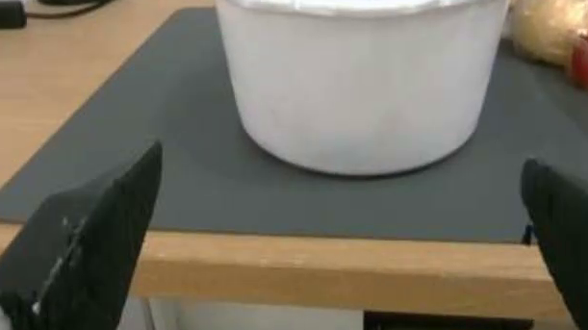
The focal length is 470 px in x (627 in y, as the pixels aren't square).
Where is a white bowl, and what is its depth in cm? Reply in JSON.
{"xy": [360, 30], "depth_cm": 26.5}
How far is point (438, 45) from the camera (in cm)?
28.2
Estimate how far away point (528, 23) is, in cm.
44.3
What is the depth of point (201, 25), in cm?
58.2
